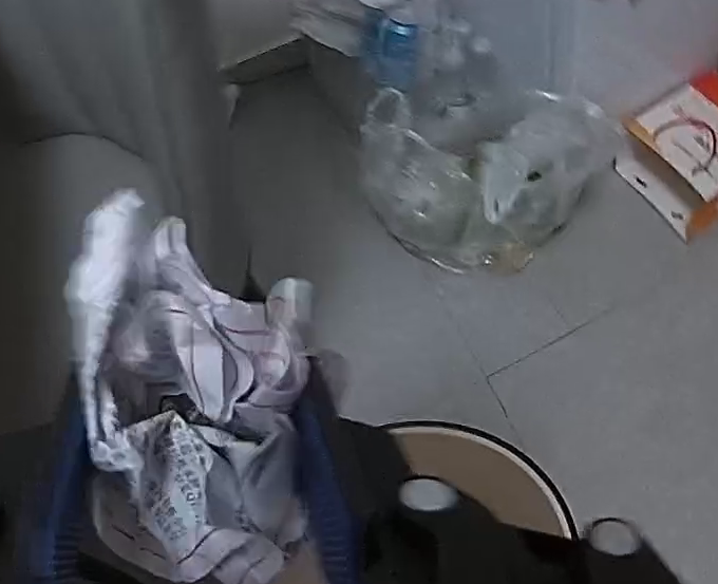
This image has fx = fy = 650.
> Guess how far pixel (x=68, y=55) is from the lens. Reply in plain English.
59.5 centimeters.
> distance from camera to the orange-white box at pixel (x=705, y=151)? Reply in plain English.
It's 95.6 centimeters away.
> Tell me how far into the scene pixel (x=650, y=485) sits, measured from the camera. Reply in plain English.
I'd estimate 81.6 centimeters.
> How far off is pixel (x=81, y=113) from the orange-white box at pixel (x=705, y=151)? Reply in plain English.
94.8 centimeters or so.
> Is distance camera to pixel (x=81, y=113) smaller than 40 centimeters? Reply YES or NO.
NO.
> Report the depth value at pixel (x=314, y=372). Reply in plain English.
11.1 centimeters.
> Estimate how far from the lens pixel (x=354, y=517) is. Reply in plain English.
About 8.0 centimeters from the camera.
